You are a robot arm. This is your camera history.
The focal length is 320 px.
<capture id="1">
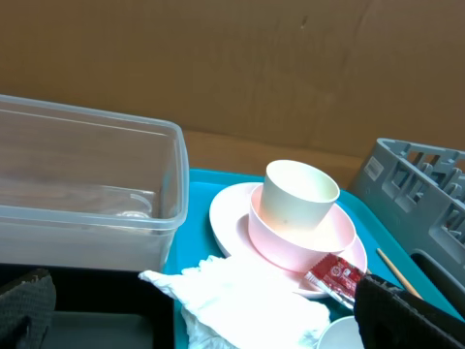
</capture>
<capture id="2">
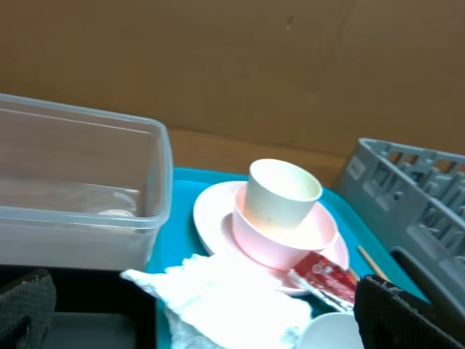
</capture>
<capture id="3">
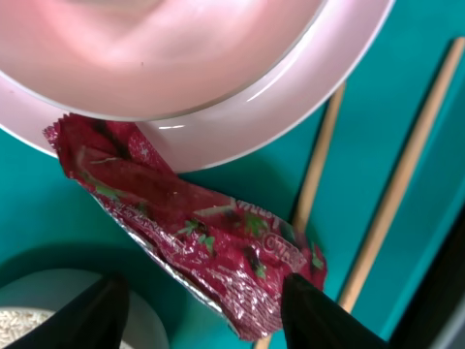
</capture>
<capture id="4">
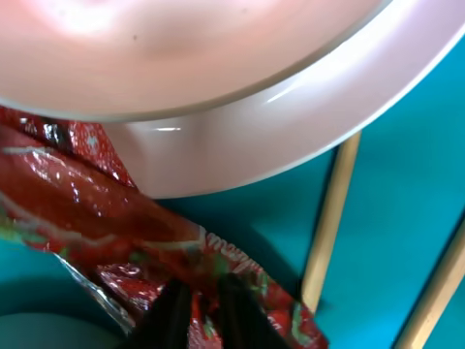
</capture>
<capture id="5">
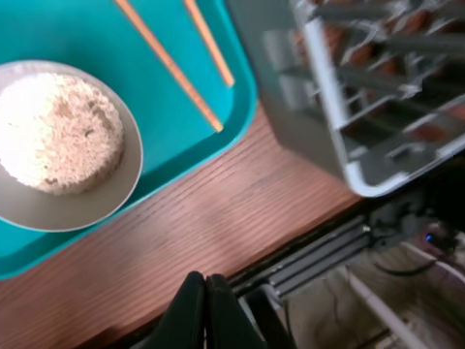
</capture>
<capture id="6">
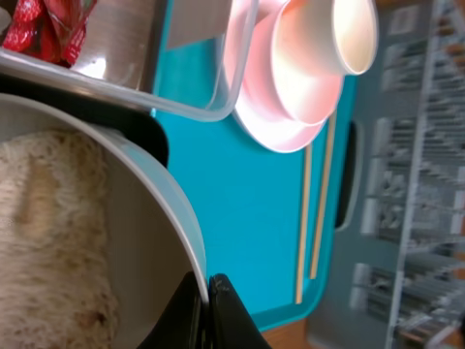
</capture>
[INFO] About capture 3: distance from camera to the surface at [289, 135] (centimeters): 14.6
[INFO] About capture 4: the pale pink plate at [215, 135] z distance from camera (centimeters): 9.1
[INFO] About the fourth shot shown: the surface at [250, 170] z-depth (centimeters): 8.7
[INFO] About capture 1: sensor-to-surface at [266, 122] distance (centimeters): 62.3
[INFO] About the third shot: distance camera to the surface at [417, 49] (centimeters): 14.0
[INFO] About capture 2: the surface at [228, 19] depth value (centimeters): 52.1
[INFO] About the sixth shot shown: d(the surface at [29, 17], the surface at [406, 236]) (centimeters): 42.0
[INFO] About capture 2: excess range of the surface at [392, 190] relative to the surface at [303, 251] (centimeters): 12.6
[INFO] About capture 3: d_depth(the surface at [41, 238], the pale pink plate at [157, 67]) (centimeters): 2.4
